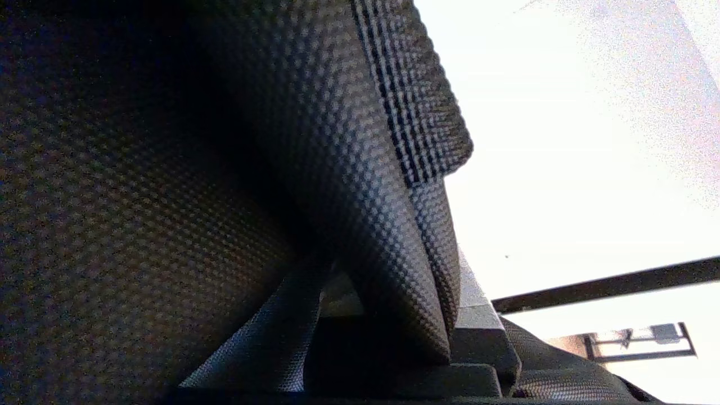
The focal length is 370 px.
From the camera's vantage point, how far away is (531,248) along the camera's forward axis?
2.122 ft

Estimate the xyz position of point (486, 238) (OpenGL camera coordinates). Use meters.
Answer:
(0.241, -0.057, -0.701)

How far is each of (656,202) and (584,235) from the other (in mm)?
106

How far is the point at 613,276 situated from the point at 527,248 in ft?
0.439

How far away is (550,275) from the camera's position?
62.5 cm

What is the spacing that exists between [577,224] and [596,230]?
0.029m

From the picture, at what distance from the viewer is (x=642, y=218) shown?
541mm

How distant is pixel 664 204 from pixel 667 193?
16mm

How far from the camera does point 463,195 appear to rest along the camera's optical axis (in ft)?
2.367

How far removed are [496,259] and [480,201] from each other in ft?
0.372

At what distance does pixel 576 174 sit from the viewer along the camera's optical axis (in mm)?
596

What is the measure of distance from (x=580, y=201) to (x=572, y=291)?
0.485 feet

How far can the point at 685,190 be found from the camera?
50.8 centimetres

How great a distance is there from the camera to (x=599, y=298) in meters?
0.561

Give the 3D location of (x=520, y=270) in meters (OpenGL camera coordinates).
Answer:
(0.287, -0.111, -0.657)

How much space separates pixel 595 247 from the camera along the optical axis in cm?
58.2

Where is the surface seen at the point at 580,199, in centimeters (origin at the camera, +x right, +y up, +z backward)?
(36.1, 1.4, -59.8)

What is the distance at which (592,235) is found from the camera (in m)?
0.587
